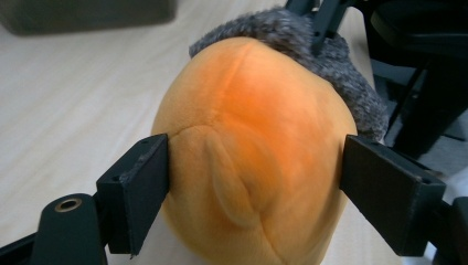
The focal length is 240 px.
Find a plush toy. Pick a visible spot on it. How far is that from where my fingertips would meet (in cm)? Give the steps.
Where the fingertips would meet: pixel (254, 148), depth ~ 11.4 cm
Plush toy: pixel (254, 117), depth ~ 8.3 cm
Ahead = object depth - fingertip depth = 8.3 - 11.4 = -3.1 cm
Right of the fingertips ~ -0.2 cm
Down from the fingertips ~ -1.3 cm
Straight-line distance = sqrt(ahead**2 + right**2 + down**2) = sqrt((-3.1)**2 + (-0.2)**2 + (-1.3)**2) = 3.4 cm
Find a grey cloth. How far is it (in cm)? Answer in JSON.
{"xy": [282, 29], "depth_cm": 12.6}
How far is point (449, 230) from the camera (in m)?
0.061
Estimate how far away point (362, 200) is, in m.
0.086
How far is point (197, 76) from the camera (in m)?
0.096
